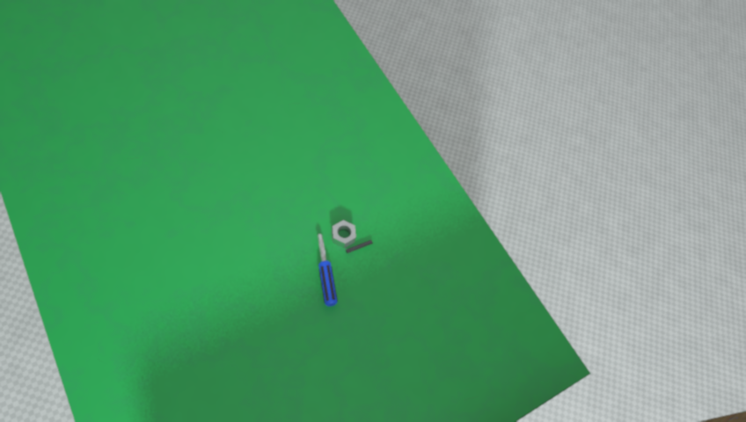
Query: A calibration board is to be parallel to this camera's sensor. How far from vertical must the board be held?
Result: 61 degrees.
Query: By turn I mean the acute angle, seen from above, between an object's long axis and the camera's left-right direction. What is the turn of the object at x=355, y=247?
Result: 26 degrees.
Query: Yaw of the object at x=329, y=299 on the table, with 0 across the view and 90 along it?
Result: 79 degrees.
